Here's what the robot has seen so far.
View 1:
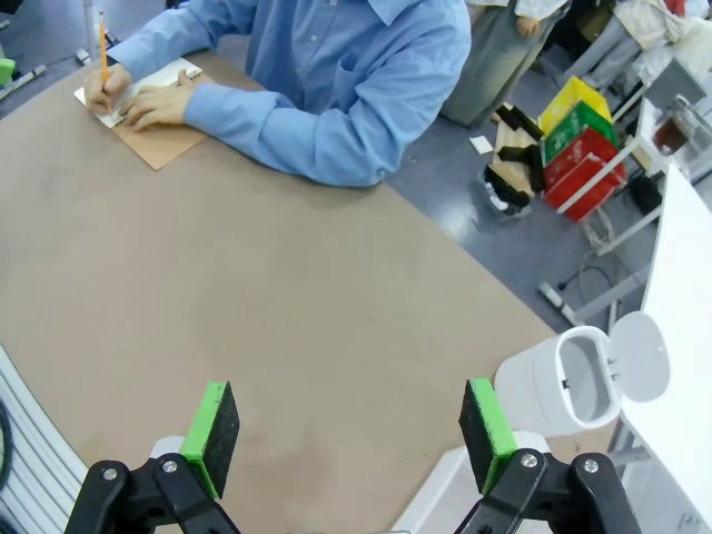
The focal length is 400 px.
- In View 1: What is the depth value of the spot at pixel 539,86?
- I'd say 2852mm.
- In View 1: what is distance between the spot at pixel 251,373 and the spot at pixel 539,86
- The distance is about 3354mm.
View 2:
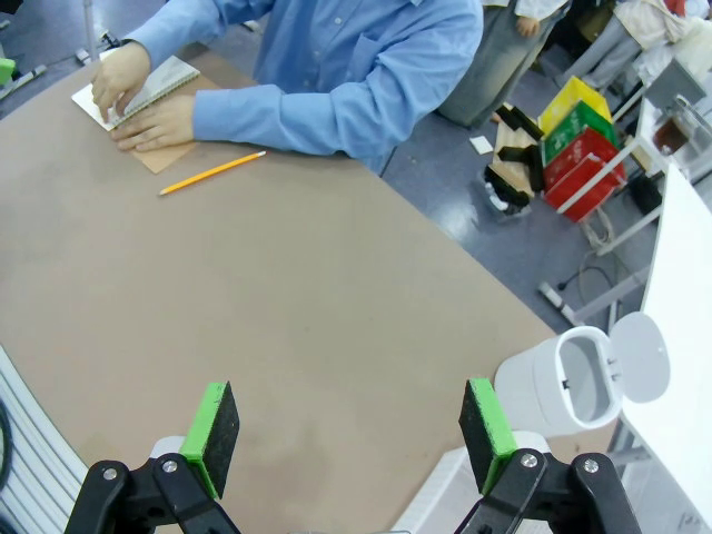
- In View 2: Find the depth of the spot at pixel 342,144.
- Estimated at 602mm.
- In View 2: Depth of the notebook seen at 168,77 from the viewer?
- About 621mm.
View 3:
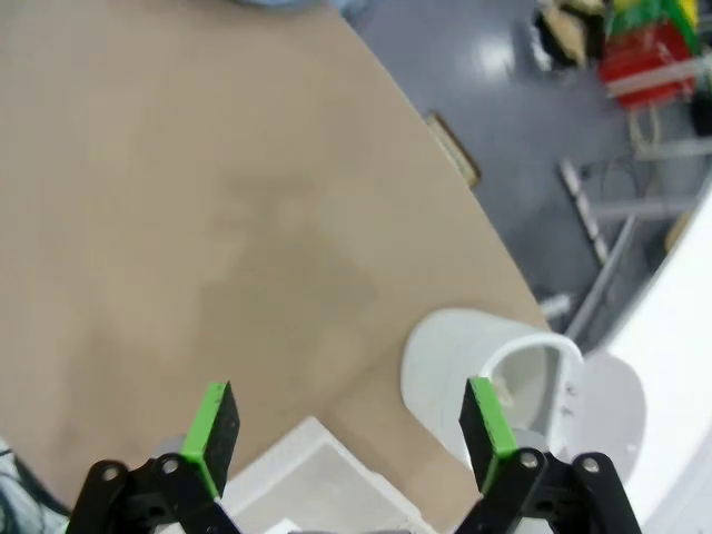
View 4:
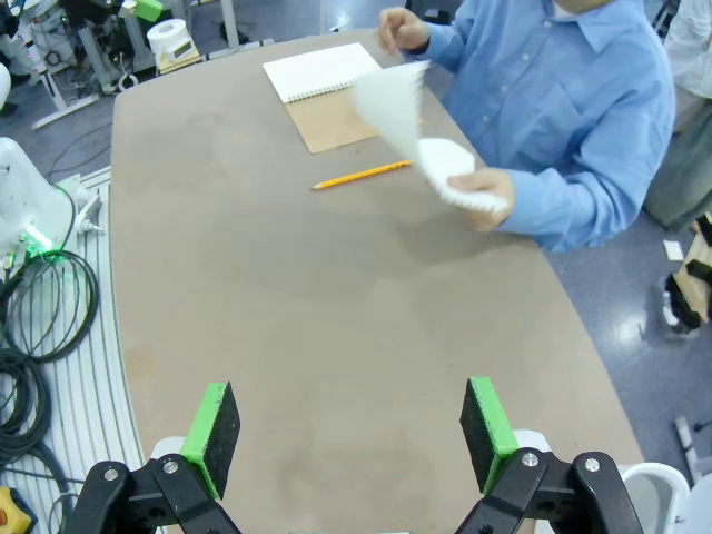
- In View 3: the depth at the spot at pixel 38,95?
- 282mm, roughly.
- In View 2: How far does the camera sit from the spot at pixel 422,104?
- Close to 579mm.
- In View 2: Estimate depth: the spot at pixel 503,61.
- Maybe 1731mm.
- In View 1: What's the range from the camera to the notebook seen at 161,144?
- It's 562mm away.
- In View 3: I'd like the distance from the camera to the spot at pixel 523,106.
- I'd say 1472mm.
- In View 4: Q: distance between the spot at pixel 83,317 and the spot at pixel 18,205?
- That's roughly 253mm.
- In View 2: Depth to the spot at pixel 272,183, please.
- Its depth is about 590mm.
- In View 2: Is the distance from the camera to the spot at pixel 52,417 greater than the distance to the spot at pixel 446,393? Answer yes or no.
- no
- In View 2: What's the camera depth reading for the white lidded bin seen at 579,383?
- Depth: 531mm.
